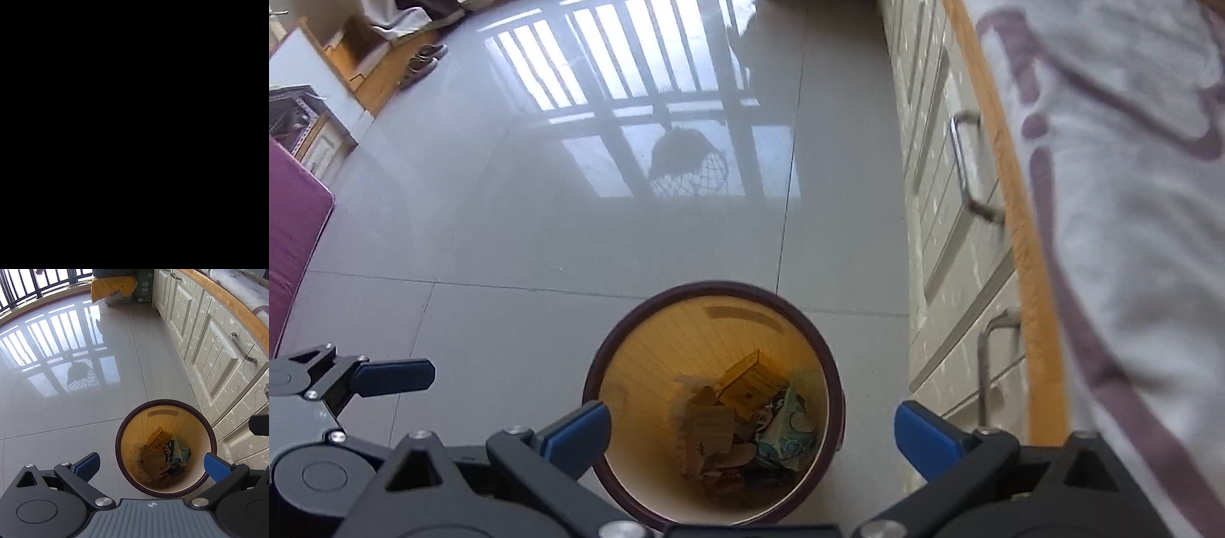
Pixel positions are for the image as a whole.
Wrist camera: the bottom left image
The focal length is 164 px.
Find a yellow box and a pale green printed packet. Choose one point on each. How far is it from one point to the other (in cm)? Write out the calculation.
Yellow box: pixel (159, 436), depth ≈ 54.8 cm
Pale green printed packet: pixel (181, 451), depth ≈ 51.2 cm
Gap in the image plane ≈ 8.2 cm
Depth gap = 54.8 - 51.2 = 3.6 cm
Straight-line distance = √(gap in the image plane² + depth gap²) = √(8.2² + 3.6²) = 9.0 cm
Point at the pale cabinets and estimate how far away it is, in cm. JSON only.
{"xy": [213, 344], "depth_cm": 46.2}
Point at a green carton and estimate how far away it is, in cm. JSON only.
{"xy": [144, 280], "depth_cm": 91.9}
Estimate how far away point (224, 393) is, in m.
0.469
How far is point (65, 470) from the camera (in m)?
0.083
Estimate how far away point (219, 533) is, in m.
0.041
